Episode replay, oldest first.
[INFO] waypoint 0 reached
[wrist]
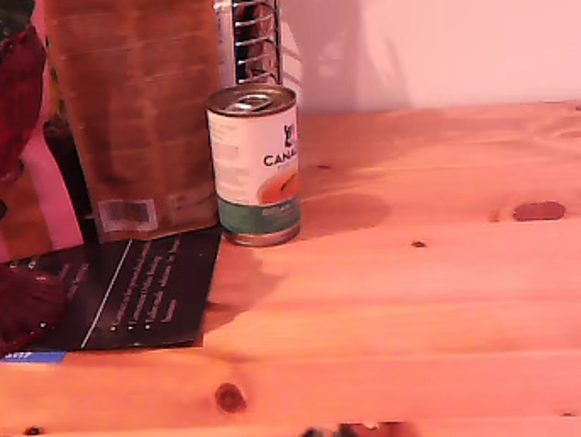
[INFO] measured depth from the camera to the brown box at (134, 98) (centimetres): 50.6
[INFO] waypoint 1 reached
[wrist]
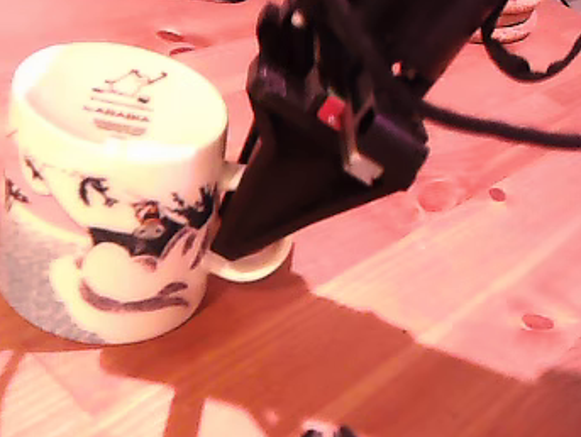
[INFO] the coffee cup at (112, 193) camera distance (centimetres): 25.0
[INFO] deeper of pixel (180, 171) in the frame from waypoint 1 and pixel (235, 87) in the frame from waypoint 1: pixel (235, 87) in the frame from waypoint 1
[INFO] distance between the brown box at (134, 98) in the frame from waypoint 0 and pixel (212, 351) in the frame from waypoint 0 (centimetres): 19.3
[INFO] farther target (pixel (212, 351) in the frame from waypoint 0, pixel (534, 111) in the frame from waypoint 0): pixel (534, 111) in the frame from waypoint 0
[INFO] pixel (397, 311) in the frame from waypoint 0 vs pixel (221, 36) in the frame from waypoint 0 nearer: pixel (397, 311) in the frame from waypoint 0
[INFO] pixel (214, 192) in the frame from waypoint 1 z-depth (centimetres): 27.9
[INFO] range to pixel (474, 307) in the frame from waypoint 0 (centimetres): 41.3
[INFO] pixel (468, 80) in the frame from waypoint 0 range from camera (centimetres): 75.2
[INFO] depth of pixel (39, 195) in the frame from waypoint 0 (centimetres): 51.0
